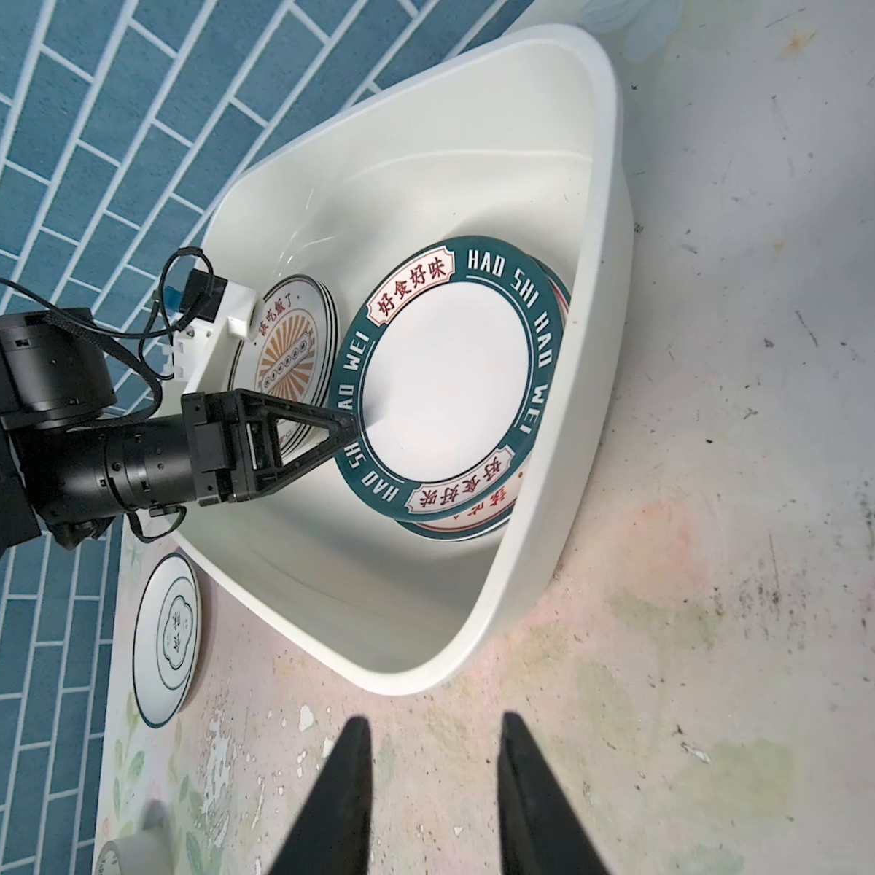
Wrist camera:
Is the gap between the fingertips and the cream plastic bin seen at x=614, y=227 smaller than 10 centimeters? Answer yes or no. No.
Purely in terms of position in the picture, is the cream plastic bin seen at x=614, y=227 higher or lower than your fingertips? The cream plastic bin seen at x=614, y=227 is higher in the picture.
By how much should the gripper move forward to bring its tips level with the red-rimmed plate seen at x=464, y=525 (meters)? The red-rimmed plate seen at x=464, y=525 is 0.188 meters ahead.
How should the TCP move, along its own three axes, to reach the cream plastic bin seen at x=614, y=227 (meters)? It's 0.084 meters to the right, 0.075 meters up and 0.167 meters forward in the gripper's frame.
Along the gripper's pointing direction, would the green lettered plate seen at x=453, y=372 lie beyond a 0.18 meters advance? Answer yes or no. Yes.
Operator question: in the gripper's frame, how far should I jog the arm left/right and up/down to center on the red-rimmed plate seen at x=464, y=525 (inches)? To center the red-rimmed plate seen at x=464, y=525 on the tool axis, the gripper moves 1.1 inches to the right and 3.2 inches down.
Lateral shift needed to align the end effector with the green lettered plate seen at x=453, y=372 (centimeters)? From here, 2.4 centimeters to the right.
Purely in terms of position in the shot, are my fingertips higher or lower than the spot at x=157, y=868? The fingertips are higher in the shot.
